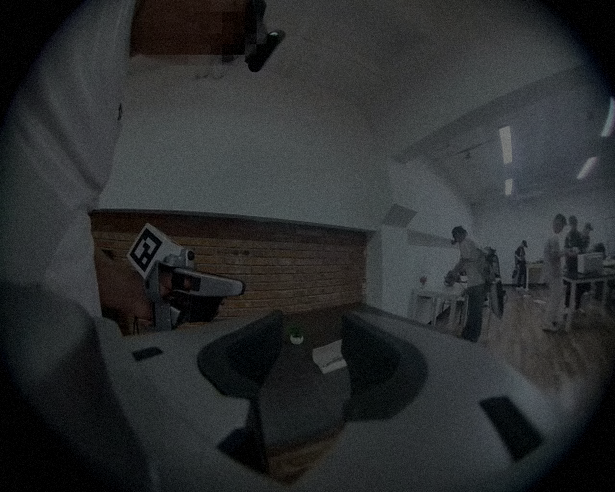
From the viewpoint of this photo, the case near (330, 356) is 49.2 centimeters away.
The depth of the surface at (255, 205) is 84.6 centimeters.
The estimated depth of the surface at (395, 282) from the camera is 117.8 centimeters.
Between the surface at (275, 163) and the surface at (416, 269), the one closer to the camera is the surface at (275, 163).
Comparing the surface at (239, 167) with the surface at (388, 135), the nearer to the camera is the surface at (239, 167).
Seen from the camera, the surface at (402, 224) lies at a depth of 126.2 centimeters.
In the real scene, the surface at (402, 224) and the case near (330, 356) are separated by 127.7 centimeters, point to point.
